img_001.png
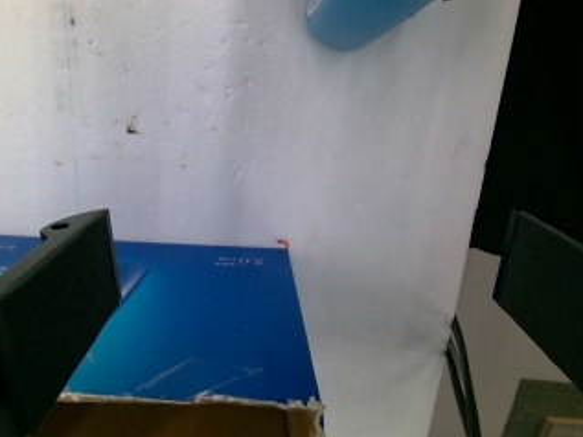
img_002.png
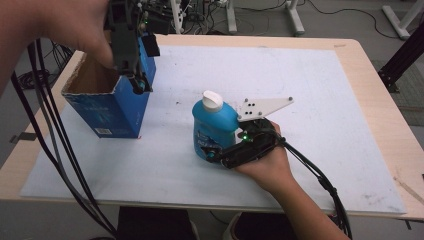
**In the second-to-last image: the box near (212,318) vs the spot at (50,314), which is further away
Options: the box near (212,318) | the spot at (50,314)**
the box near (212,318)

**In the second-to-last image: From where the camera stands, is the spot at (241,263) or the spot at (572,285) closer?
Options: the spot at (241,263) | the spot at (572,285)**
the spot at (572,285)

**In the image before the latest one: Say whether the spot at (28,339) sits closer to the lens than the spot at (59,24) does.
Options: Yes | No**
Yes

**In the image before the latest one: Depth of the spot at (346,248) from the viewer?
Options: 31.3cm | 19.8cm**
31.3cm

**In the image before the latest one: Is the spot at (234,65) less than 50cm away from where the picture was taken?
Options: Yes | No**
Yes

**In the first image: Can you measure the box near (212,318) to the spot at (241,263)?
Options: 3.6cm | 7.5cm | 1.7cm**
7.5cm

